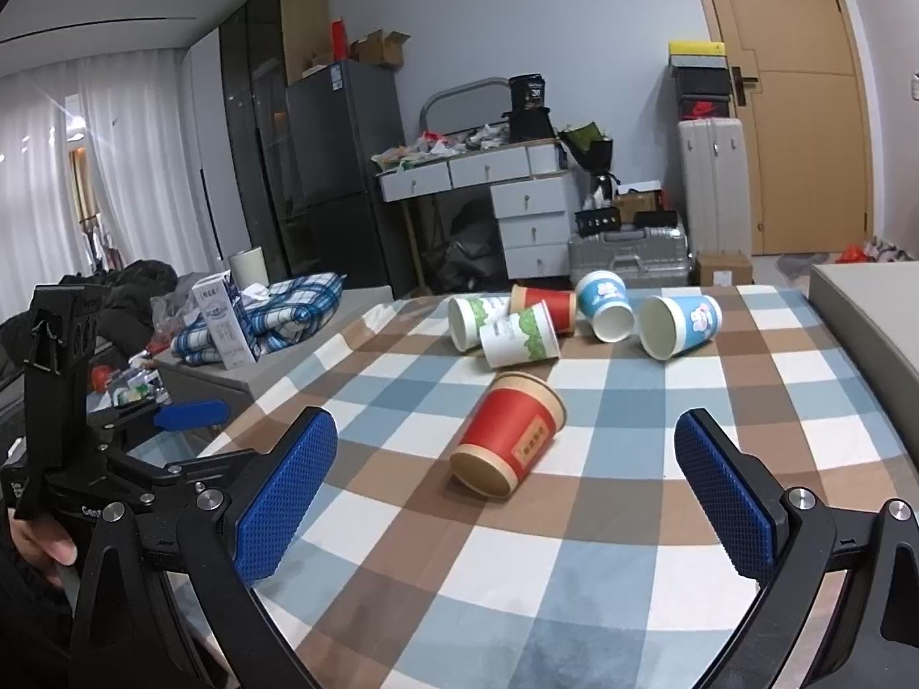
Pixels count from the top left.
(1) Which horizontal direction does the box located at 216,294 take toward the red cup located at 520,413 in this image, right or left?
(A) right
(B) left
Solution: (A) right
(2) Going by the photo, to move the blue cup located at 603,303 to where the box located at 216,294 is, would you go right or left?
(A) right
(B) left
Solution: (B) left
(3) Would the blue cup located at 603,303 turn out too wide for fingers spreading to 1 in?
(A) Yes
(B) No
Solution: (A) Yes
